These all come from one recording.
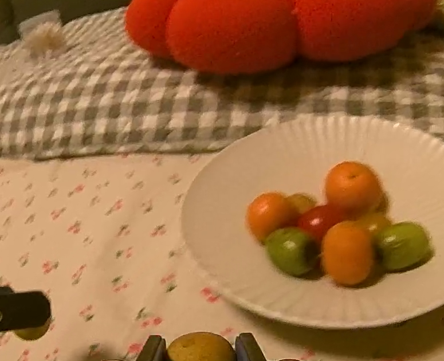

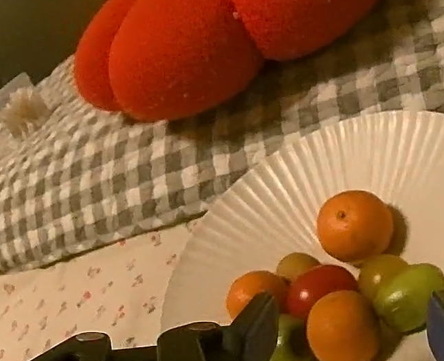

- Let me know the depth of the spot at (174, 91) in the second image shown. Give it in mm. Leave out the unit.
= 377
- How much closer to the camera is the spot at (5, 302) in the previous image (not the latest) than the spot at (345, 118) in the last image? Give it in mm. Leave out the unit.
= 189
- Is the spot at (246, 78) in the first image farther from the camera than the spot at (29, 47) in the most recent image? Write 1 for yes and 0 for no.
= 0
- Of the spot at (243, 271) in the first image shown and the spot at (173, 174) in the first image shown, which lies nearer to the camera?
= spot at (243, 271) in the first image shown
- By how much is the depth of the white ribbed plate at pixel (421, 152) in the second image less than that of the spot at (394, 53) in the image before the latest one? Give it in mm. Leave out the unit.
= 139
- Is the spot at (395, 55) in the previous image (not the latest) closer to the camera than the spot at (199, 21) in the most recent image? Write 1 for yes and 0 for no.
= 0
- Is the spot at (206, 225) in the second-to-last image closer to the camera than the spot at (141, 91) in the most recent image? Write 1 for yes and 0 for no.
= 1
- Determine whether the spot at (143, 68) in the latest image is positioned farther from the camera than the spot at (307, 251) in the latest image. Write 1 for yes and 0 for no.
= 1
